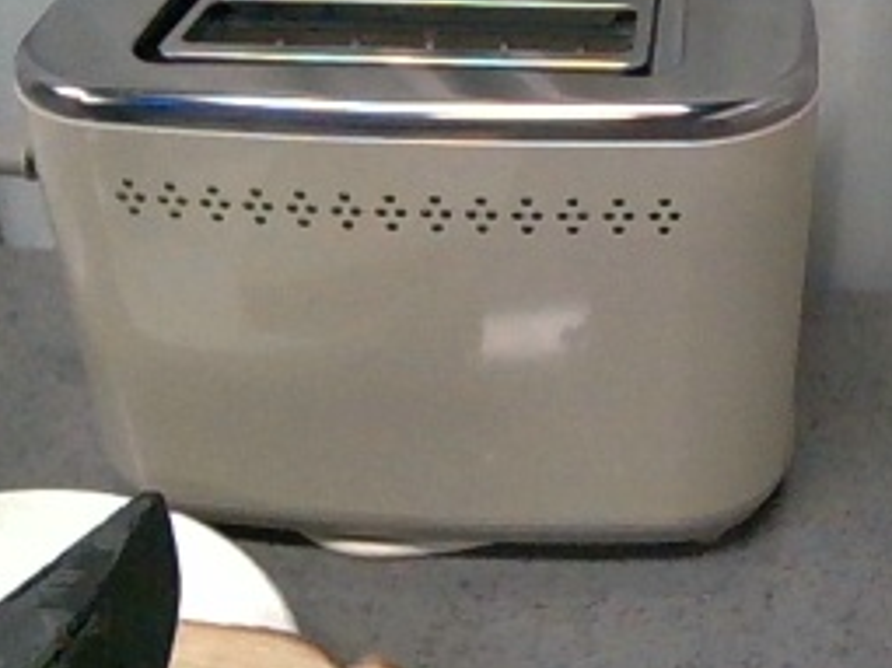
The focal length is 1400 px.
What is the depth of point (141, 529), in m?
0.093
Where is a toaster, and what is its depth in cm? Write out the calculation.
Pixel: (432, 204)
Opposite edges: (54, 225), (806, 239)
Apparent size = √((806 - 54)² + (239 - 225)²) = 752 px
Actual size ≈ 23.5 cm
Depth = focal length · actual size / apparent size = 1400 · 23.5 / 752 = 43.8 cm
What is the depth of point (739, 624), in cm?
46.5
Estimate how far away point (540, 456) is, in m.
0.458
